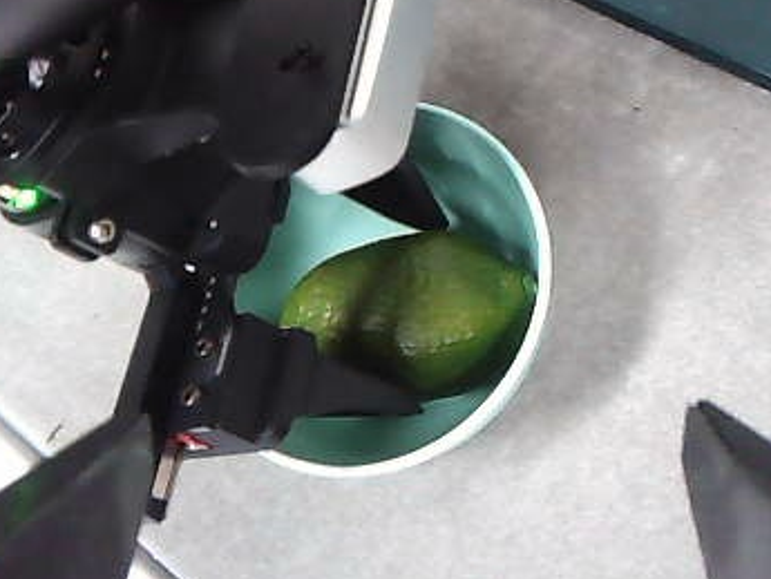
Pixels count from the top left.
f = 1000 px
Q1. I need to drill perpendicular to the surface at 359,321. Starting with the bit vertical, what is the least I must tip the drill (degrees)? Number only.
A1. 8

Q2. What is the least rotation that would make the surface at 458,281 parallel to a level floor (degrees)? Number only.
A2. 23

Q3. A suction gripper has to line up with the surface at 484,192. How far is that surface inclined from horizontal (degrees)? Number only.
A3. 68

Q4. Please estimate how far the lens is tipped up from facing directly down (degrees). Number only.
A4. 25

